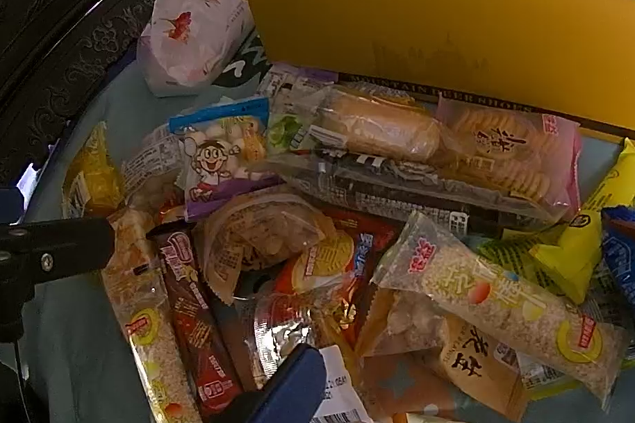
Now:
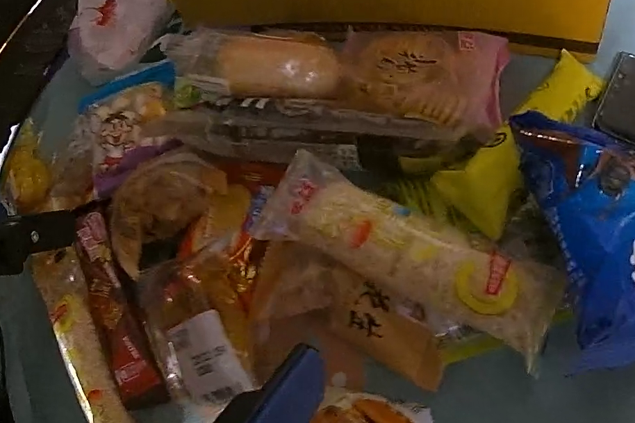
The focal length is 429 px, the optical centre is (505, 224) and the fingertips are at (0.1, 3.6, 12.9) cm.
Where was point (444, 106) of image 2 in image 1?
[531, 183]
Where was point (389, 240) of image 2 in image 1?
[505, 300]
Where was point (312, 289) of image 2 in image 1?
[420, 332]
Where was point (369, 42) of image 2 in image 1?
[462, 113]
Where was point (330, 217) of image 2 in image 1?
[454, 276]
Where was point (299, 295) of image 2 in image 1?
[404, 336]
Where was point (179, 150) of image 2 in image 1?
[279, 189]
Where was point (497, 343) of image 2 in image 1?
[576, 385]
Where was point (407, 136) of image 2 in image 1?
[512, 212]
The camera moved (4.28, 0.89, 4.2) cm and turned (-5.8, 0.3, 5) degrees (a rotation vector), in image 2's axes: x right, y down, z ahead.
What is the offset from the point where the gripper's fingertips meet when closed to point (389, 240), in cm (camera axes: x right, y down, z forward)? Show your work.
In image 1: (505, 300)
Lens distortion: small
With the camera's turn undone = (505, 300) rotated by (5.8, -0.3, -5) degrees = (507, 256)
Disparity in x = 507 − 389 = 118 px
Pixels from centre = 507 − 505 = 2 px
Depth = (focal length × move right − pixels from centre × move ahead) / disparity = (429 × 4.28 − 2 × 4.2) / 118 = (1836.12 − 8.4) / 118 = 1827.72 / 118 = 15.5 cm
Right of the camera = (x − centre x) × depth / focal length = (389 − 505) × 15.5 / 429 = -4.2 cm
Down from the camera = (y − centre y) × depth / focal length = (240 − 224) × 15.5 / 429 = 0.6 cm
From the fingertips = (right, down, depth) − fingertips = (-4.2, 0.6, 15.5) − (0.1, 3.6, 12.9) = (-4.3, -3.0, 2.6) cm
Is that point where the fingertips would close? no
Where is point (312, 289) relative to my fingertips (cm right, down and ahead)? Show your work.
In image 1: (420, 332)
Lens distortion: too large to triangulate
Estimated depth ≈ 16.7 cm
Right of the camera ≈ -8.1 cm
Down from the camera ≈ 2.7 cm
From the fingertips = (right, down, depth) − fingertips = (-8.1, 2.7, 16.7) − (0.1, 3.6, 12.9) = (-8.2, -0.9, 3.8) cm
Is that point where the fingertips would close? no
